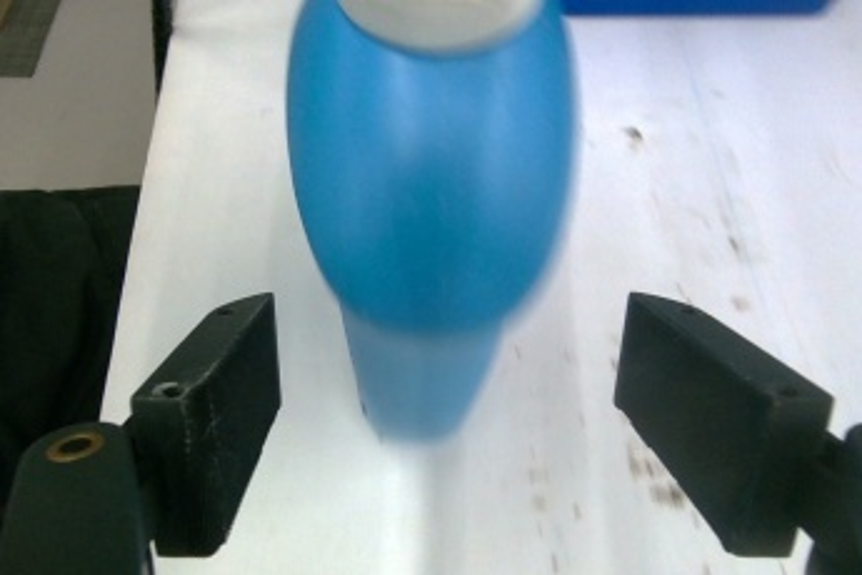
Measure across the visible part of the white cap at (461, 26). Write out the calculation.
True size ≈ 2.3 cm
Opposite edges: (358, 26), (520, 26)
Apparent size = 520 - 358 = 162 px
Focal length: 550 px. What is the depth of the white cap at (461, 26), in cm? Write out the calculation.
Distance = focal length · true size / apparent size = 550 · 2.3 / 162 = 7.8 cm
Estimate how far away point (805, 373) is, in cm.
23.6
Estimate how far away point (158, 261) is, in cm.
26.0
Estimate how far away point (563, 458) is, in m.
0.223
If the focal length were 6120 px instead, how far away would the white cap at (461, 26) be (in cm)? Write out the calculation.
Distance = focal length · true size / apparent size = 6120 · 2.3 / 162 = 86.9 cm
